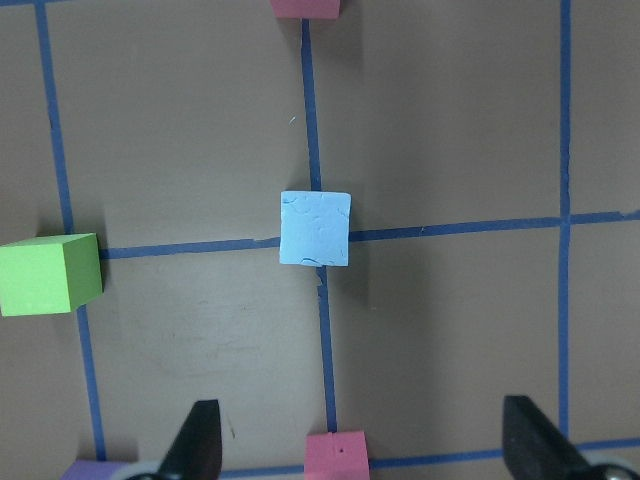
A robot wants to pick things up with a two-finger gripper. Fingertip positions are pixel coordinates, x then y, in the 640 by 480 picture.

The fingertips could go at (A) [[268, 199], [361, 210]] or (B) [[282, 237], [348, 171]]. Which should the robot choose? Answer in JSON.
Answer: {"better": "A", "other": "finger_hits_object"}

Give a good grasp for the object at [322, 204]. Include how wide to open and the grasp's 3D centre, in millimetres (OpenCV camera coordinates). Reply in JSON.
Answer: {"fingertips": [[272, 224], [357, 225]], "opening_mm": 77, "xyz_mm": [-7, -15, 420]}

